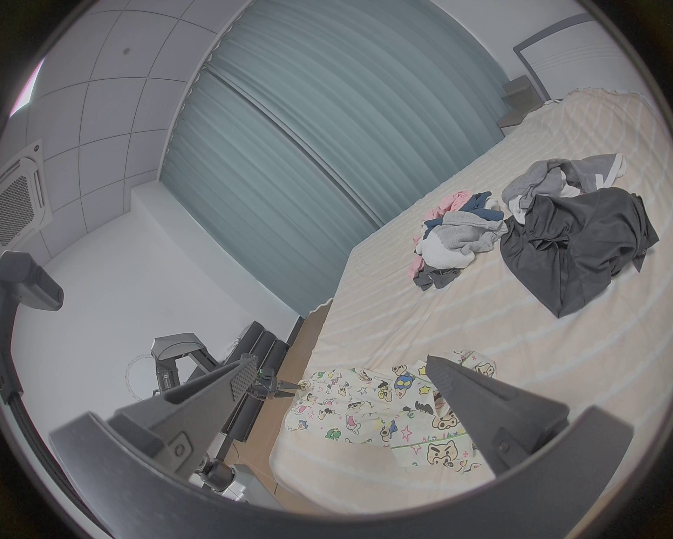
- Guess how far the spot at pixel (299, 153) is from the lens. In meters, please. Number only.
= 1.37
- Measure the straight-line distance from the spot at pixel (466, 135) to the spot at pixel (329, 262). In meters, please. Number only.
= 1.73
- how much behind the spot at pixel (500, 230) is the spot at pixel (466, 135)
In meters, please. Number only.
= 0.61
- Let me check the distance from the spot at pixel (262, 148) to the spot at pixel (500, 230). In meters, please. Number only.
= 1.80
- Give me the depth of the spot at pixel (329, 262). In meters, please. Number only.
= 1.95
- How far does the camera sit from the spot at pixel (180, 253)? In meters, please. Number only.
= 1.69
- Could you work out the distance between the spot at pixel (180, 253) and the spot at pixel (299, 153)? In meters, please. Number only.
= 1.72
